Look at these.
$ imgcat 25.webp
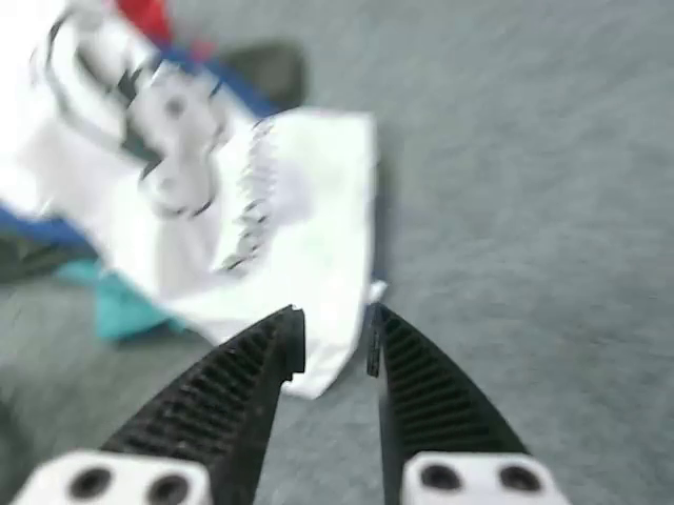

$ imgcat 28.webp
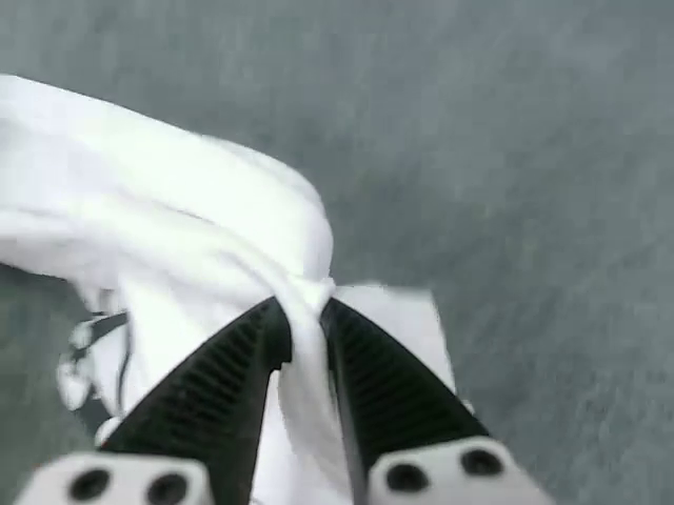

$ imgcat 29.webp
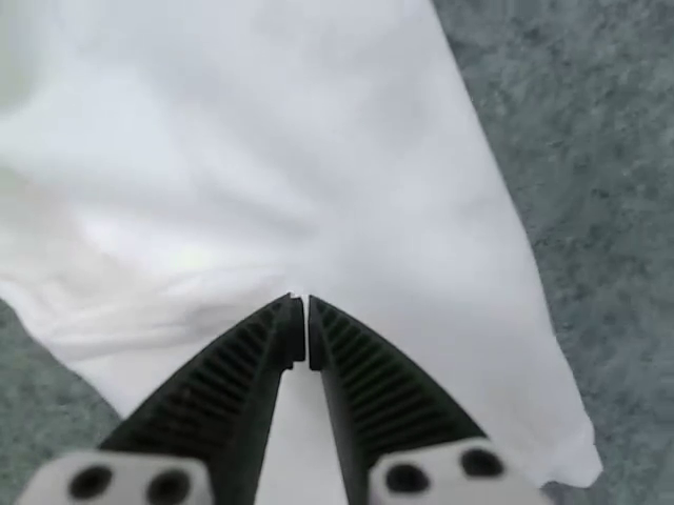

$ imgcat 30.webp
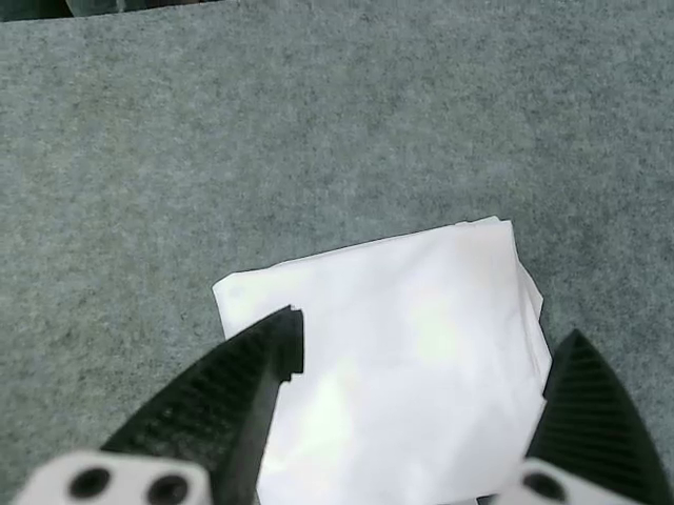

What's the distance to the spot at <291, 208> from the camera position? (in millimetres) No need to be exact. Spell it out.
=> Three hundred millimetres.
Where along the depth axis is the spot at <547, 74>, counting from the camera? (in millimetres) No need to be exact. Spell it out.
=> Three hundred twenty-three millimetres.
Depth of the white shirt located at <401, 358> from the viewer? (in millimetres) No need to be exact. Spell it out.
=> Two hundred fifty-seven millimetres.
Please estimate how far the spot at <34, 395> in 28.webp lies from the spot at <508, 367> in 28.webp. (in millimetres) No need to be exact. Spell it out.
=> Two hundred forty-seven millimetres.
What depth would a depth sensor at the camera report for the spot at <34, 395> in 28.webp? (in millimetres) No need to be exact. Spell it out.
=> Two hundred twenty-two millimetres.
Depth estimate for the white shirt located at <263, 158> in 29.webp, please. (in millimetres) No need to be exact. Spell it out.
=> One hundred thirty millimetres.
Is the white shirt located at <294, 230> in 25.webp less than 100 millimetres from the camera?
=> No.
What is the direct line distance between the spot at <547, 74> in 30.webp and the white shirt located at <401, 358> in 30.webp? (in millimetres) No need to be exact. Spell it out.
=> Two hundred sixteen millimetres.
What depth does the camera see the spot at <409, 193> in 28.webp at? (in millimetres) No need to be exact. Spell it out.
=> Two hundred seventy-six millimetres.
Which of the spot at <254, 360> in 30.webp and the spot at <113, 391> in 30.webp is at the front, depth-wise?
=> The spot at <254, 360> in 30.webp.
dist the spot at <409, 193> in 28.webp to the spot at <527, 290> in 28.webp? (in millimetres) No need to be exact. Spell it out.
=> Ninety-three millimetres.
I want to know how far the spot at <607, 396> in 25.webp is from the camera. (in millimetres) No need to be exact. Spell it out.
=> Two hundred seventy-nine millimetres.
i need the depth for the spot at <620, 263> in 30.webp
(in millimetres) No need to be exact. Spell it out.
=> Two hundred ninety-one millimetres.
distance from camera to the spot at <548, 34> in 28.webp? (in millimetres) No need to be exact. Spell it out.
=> Three hundred seven millimetres.
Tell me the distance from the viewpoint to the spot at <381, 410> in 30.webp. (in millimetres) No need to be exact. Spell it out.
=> Two hundred fifty-two millimetres.
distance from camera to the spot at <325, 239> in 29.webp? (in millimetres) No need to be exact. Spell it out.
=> One hundred thirty-seven millimetres.
